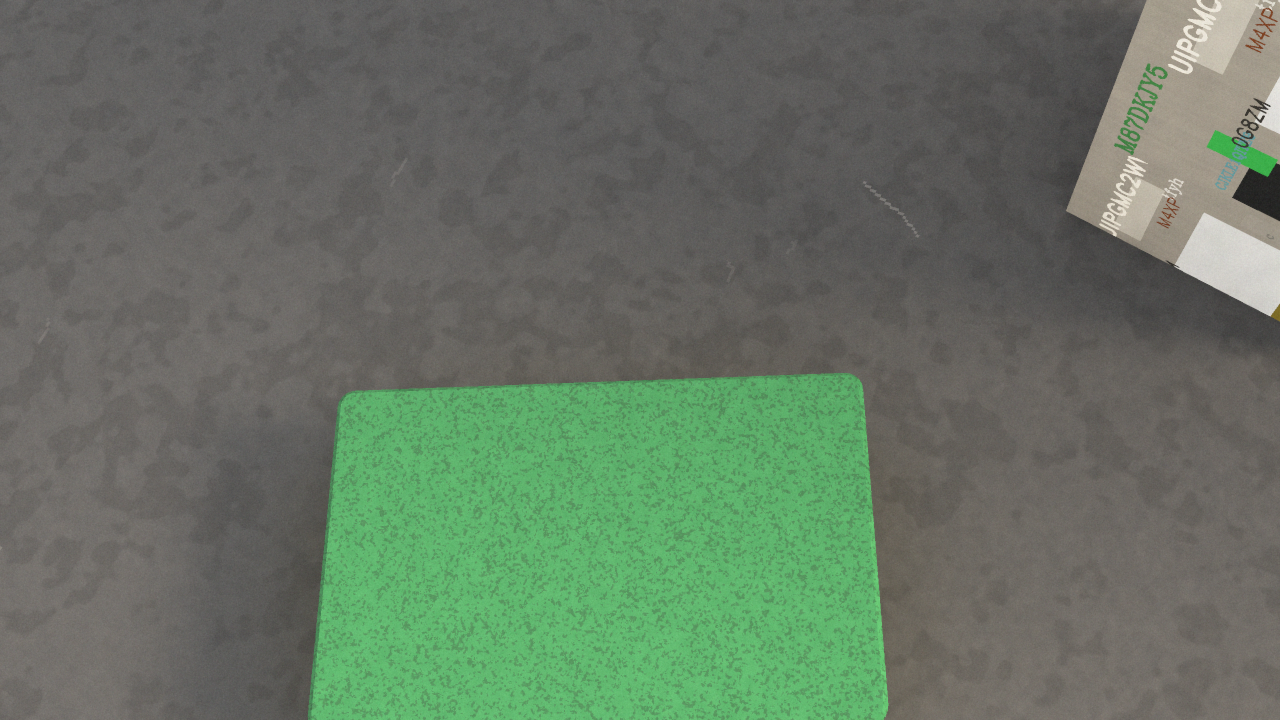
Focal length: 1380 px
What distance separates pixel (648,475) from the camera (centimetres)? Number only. 27.9
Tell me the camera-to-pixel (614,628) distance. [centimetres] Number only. 26.6
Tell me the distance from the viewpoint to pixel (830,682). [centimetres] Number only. 25.8
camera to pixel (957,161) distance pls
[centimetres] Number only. 33.9
